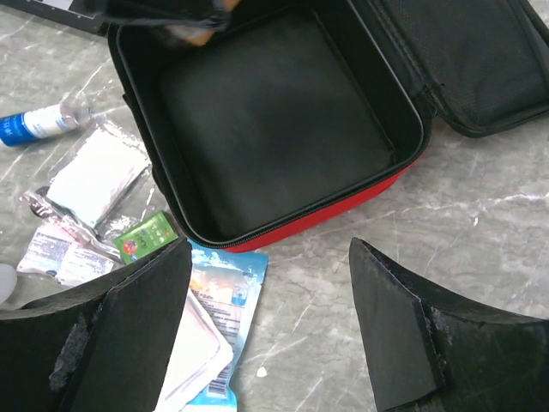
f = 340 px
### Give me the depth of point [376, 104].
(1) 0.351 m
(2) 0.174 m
(1) 0.351 m

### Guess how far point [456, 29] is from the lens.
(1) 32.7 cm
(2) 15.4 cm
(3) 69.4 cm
(1) 32.7 cm

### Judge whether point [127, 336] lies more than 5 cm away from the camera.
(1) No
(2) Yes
(2) Yes

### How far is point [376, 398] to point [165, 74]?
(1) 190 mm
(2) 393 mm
(2) 393 mm

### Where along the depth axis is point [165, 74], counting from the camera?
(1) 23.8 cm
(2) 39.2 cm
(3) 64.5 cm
(2) 39.2 cm

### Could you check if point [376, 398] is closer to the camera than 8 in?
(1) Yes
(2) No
(1) Yes

